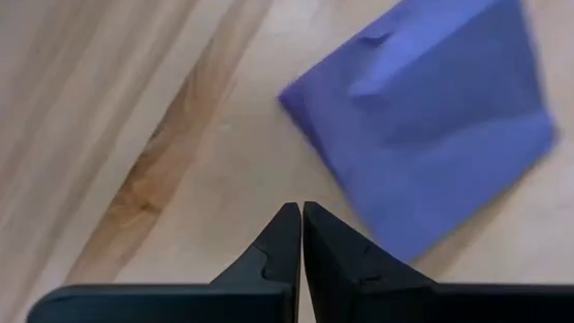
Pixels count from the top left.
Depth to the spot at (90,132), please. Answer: 4.0 in
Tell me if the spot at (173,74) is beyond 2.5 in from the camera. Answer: Yes
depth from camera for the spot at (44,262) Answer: 4.1 in
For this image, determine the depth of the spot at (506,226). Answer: 5.1 in
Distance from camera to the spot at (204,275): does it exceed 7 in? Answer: No
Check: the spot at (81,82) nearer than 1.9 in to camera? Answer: No
